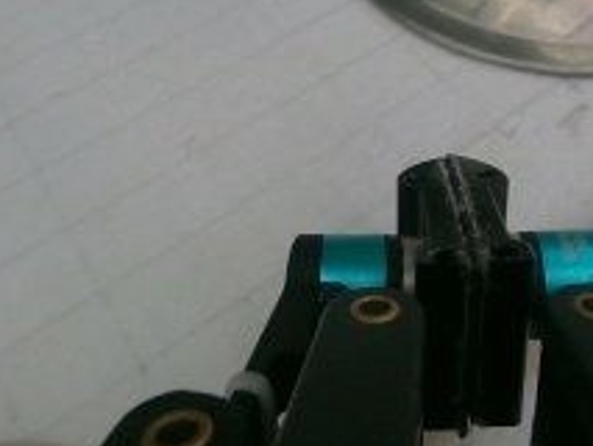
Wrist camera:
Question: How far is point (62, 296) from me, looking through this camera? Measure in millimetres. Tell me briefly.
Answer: Point (62, 296) appears at a camera distance of 137 mm.

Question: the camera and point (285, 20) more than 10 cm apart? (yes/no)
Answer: Yes

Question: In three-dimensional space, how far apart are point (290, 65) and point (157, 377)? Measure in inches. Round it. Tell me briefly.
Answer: The direct distance between point (290, 65) and point (157, 377) works out to 3 in.

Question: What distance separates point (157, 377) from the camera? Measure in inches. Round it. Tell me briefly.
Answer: Point (157, 377) is at a depth of 5 in.

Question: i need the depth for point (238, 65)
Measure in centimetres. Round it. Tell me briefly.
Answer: The z-distance from the camera to point (238, 65) is 16 cm.

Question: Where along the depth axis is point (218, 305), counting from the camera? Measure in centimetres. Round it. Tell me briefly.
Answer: The z-distance from the camera to point (218, 305) is 13 cm.

